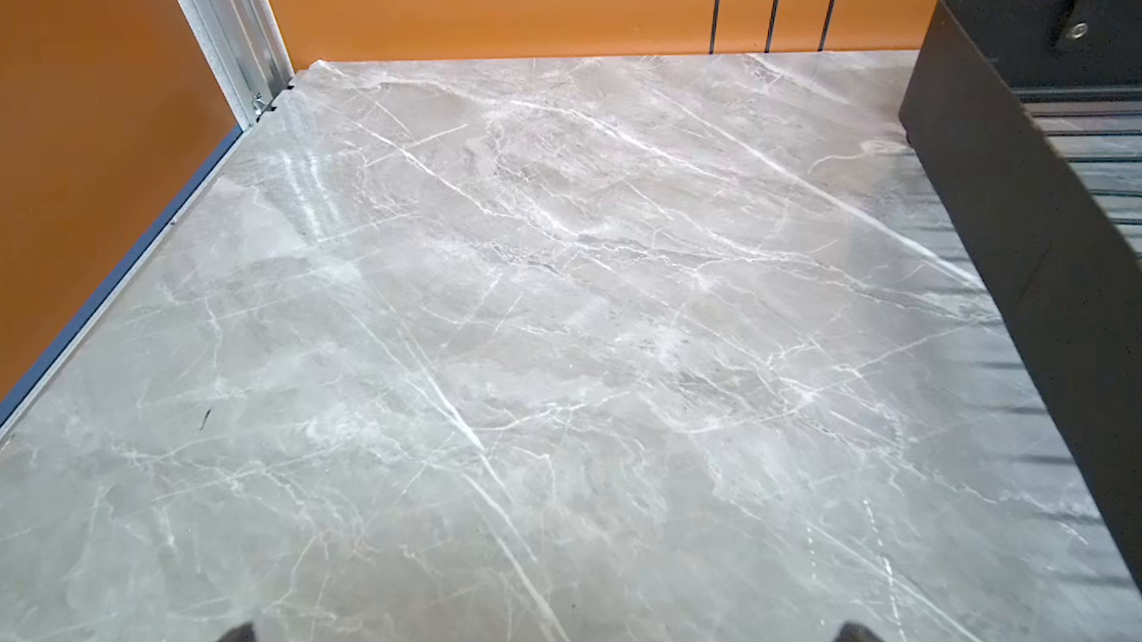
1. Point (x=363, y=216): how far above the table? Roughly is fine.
0 mm
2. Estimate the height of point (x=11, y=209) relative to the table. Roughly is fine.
28 mm
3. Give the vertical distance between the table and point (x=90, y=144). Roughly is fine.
24 mm
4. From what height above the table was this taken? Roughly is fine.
176 mm
